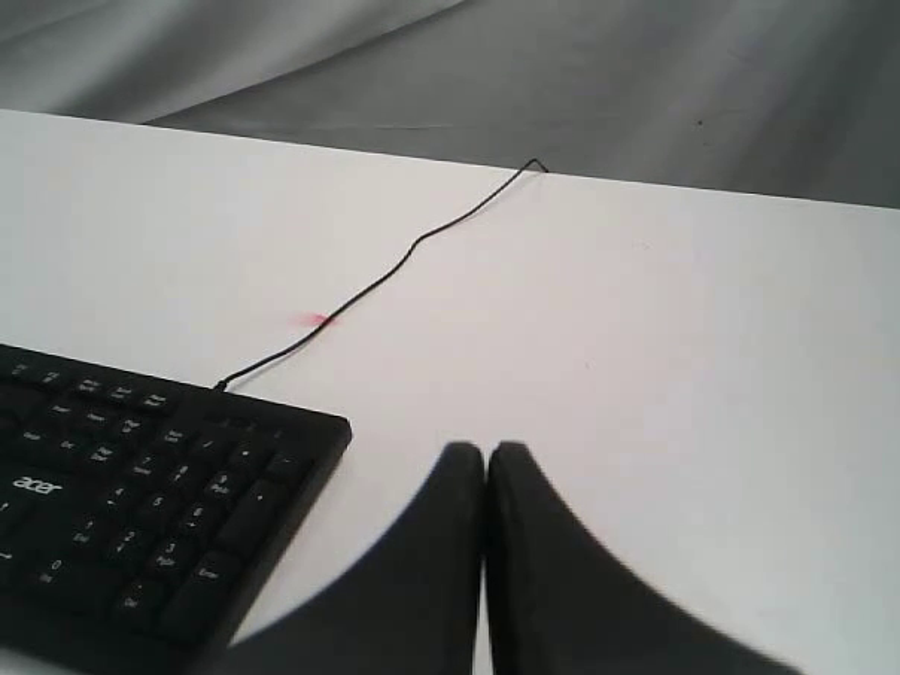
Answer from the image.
How far must the end effector move forward until its tips are level with the keyboard near 157,495? Measure in m. Use a full sentence.
Answer: In the pointing direction, the distance still to close between the jaws and the keyboard near 157,495 is 0.172 m.
Left or right of the gripper: the keyboard near 157,495? Use a full sentence.
Answer: For alignment with the keyboard near 157,495, the direction of travel is left.
